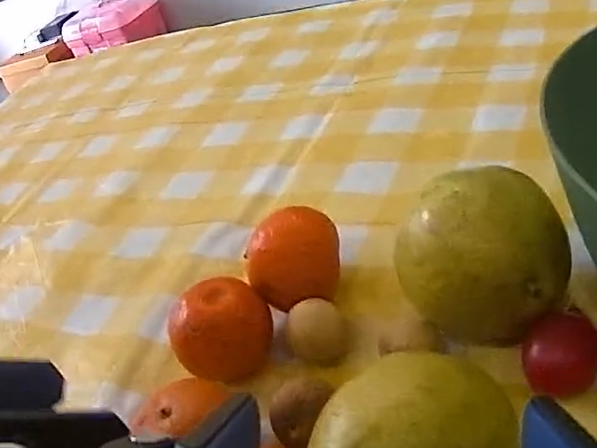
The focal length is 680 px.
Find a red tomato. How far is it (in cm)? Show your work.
Location: (561, 355)
Opposite edges: (551, 313), (573, 396)
Apparent size = √((573 − 551)² + (396 − 313)²) = 86 px
Physical size ≈ 3.0 cm
Distance = focal length × physical size ÷ apparent size = 680 × 3.0 ÷ 86 = 23.7 cm
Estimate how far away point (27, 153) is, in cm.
54.1
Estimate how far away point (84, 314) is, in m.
0.337
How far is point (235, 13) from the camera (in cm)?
194.6
